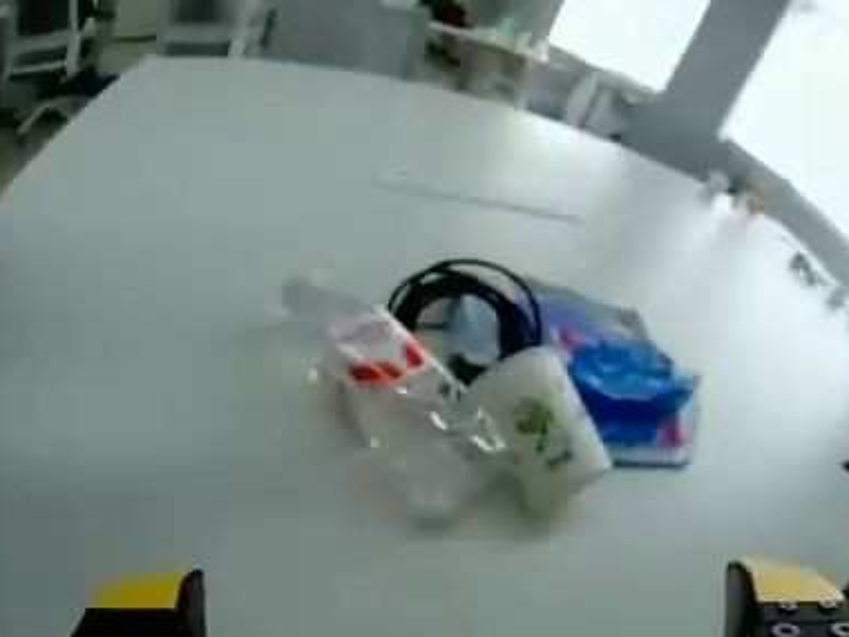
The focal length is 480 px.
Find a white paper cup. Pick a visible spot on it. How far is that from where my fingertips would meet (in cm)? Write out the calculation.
Where the fingertips would meet: at (444, 554), depth ≈ 12.4 cm
White paper cup: at (528, 392), depth ≈ 26.5 cm
Ahead = object depth - fingertip depth = 26.5 - 12.4 = 14.1 cm
Right of the fingertips ≈ 4.5 cm
Down from the fingertips ≈ -3.8 cm
Straight-line distance = √(ahead² + right² + down²) = √(14.1² + 4.5² + (-3.8)²) = 15.3 cm
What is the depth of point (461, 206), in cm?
54.2
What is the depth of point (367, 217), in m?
0.458
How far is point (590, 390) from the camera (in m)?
0.324
